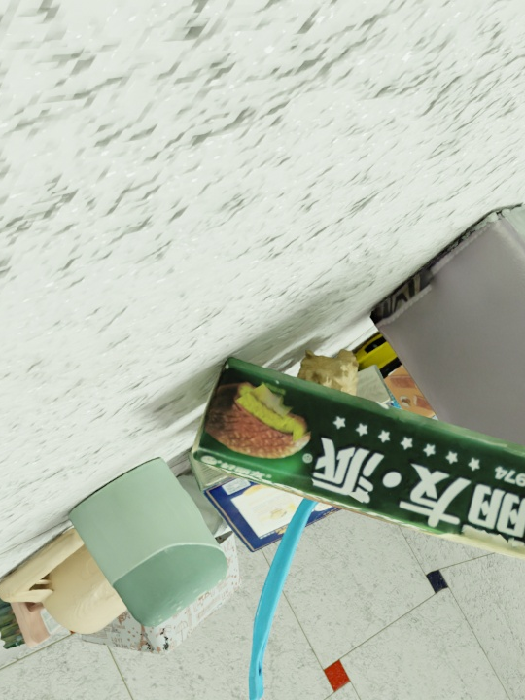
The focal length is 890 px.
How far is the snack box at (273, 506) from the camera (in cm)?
83.6
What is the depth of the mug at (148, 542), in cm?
69.6
